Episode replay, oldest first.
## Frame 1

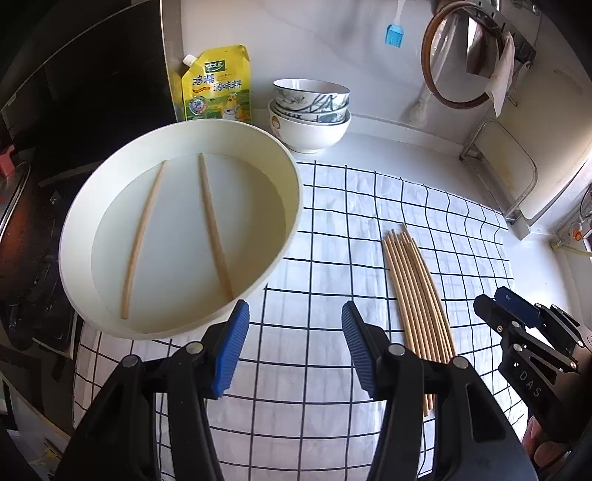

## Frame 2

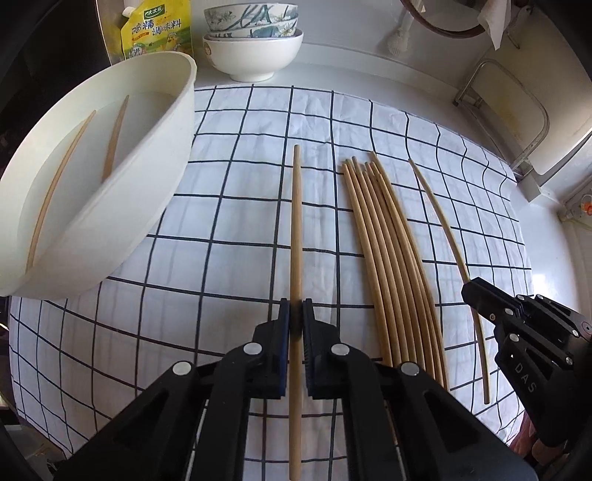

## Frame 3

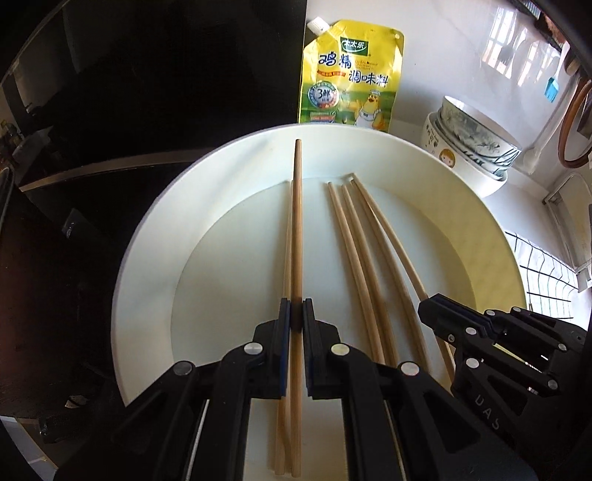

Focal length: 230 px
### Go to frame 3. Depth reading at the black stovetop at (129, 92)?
0.152m

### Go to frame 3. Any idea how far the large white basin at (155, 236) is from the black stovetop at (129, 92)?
0.190m

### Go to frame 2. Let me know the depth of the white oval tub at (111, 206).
0.083m

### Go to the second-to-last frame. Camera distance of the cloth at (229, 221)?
0.157m

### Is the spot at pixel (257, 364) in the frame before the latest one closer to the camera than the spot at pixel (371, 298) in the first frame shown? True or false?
True

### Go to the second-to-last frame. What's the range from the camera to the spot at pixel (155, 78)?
0.166m

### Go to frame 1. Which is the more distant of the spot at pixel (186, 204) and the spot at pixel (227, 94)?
The spot at pixel (227, 94)

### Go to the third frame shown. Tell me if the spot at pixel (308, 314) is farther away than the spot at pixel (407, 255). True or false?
False

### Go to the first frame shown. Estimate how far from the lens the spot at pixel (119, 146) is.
0.293m

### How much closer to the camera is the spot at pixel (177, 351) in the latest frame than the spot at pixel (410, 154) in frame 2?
0.085m

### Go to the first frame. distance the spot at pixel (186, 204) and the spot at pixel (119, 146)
0.243m

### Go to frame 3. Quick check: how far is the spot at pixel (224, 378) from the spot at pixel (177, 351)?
0.090m

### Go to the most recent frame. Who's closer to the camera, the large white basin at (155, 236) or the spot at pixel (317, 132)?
The large white basin at (155, 236)

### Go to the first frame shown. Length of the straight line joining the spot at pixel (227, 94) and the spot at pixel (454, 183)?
0.473m

